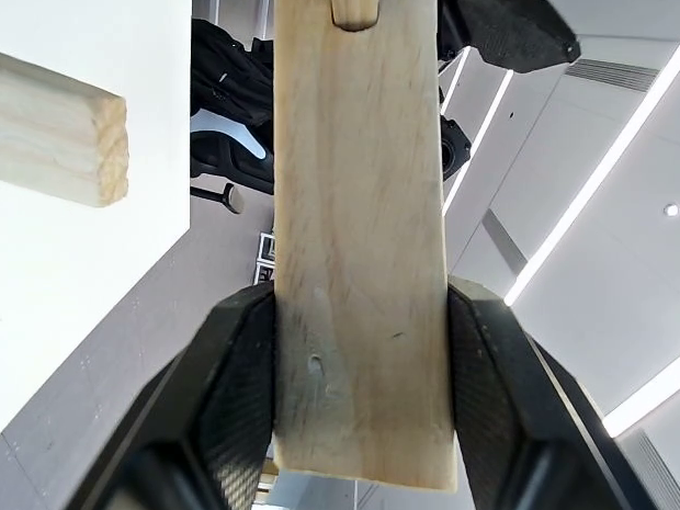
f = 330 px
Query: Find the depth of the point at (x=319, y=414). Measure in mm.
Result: Approximately 81 mm.
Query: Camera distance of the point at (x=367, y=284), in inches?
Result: Approximately 3.3 in.
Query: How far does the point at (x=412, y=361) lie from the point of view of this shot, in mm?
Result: Approximately 80 mm.
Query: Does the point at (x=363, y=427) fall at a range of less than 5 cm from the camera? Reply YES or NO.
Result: NO.
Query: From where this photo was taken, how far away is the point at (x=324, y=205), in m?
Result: Approximately 0.087 m.
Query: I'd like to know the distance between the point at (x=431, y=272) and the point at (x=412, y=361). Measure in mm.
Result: Approximately 22 mm.
